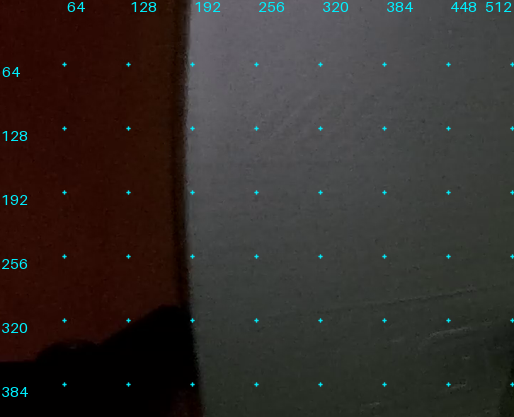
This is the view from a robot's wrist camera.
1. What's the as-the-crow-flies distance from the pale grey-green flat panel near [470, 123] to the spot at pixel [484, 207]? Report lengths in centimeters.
They're about 2.2 centimeters apart.
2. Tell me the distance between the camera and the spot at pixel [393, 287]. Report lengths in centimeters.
The camera is 11.6 centimeters from the spot at pixel [393, 287].
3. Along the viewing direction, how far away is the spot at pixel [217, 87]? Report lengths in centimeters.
Depth: 12.0 centimeters.
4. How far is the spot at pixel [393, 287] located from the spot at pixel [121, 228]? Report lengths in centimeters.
They're about 6.9 centimeters apart.
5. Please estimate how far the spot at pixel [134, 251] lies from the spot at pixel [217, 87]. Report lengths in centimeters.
It's about 4.6 centimeters.
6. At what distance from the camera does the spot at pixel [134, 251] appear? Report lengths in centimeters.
It's roughly 13.2 centimeters from the lens.
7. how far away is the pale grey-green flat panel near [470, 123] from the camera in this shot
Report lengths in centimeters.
It's roughly 12.4 centimeters from the lens.
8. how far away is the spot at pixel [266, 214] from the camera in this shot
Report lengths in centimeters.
The camera is 11.6 centimeters from the spot at pixel [266, 214].
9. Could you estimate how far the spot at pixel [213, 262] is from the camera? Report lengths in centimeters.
Close to 11.3 centimeters.
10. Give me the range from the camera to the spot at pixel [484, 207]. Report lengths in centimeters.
Approximately 12.2 centimeters.
